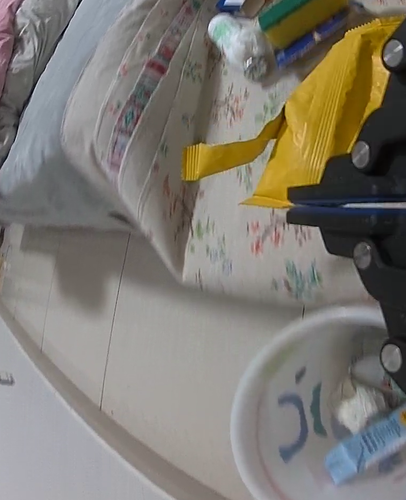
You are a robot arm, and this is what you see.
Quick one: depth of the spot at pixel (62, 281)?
128.6 centimeters or so.
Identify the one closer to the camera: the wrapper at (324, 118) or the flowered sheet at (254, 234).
the wrapper
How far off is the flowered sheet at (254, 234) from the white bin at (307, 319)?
7.9 centimeters or so.
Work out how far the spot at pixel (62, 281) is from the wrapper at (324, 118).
They're about 134.2 centimeters apart.
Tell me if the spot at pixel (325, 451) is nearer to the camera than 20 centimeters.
no
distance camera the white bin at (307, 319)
About 22.9 centimeters from the camera.
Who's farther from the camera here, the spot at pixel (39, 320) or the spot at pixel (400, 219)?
The spot at pixel (39, 320) is more distant.
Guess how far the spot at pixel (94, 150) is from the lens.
30.9 centimeters from the camera.
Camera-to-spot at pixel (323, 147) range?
Roughly 12.2 centimeters from the viewpoint.
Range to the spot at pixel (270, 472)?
23.4 centimeters.
